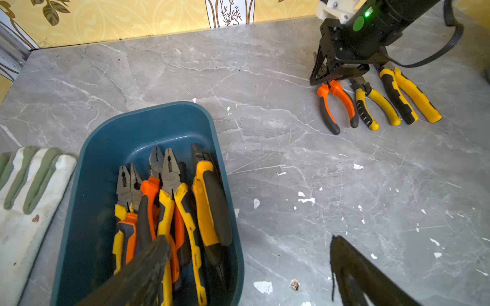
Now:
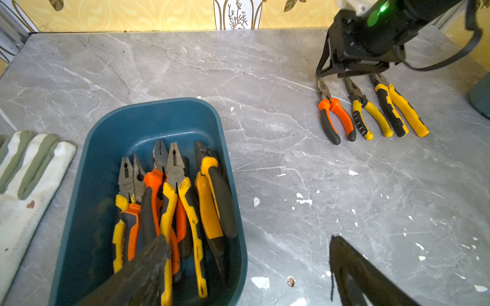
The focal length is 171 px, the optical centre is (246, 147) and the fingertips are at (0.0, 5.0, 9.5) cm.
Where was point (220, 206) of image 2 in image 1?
[214, 212]
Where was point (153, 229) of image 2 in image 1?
[150, 239]
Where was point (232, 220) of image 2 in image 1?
[226, 226]
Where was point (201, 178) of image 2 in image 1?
[197, 182]
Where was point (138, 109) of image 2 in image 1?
[132, 117]
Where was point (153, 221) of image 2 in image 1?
[150, 230]
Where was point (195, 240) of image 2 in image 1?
[192, 247]
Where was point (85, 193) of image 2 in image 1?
[83, 204]
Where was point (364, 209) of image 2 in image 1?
[372, 204]
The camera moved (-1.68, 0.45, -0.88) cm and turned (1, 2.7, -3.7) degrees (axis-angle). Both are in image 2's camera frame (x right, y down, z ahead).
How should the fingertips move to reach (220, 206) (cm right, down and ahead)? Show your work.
In image 1: (214, 212)
Lens distortion: small
Without the rotation = (214, 212) rotated by (-1, -2.7, 3.7) degrees = (201, 214)
Shift in x = 201 − 220 = -19 px
Pixels from centre = 201 − 246 = -45 px
Depth = (focal length × move right − pixels from centre × move ahead) ÷ shift = (171 × (-1.68) − (-45) × (-0.88)) ÷ (-19) = (-287.28 − 39.6) ÷ (-19) = -326.88 ÷ (-19) = 17.2 cm
Right of the camera ≈ -2.6 cm
Down from the camera ≈ 5.5 cm
From the fingertips = (right, down, depth) − fingertips = (-2.6, 5.5, 17.2) − (0.0, 5.0, 9.5) = (-2.6, 0.5, 7.7) cm
Would closing now pinch that exact spot? no
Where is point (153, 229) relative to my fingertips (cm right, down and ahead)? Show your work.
In image 1: (150, 239)
Lens distortion: small
Without the rotation = (150, 239) rotated by (-1, -2.7, 3.7) degrees = (132, 239)
Shift in x = 132 − 153 = -21 px
Pixels from centre = 132 − 246 = -114 px
Depth = (focal length × move right − pixels from centre × move ahead) ÷ shift = (171 × (-1.68) − (-114) × (-0.88)) ÷ (-21) = (-287.28 − 100.32) ÷ (-21) = -387.6 ÷ (-21) = 18.5 cm
Right of the camera ≈ -10.2 cm
Down from the camera ≈ 8.3 cm
From the fingertips = (right, down, depth) − fingertips = (-10.2, 8.3, 18.5) − (0.0, 5.0, 9.5) = (-10.2, 3.3, 9.0) cm
Would closing now pinch that exact spot? no
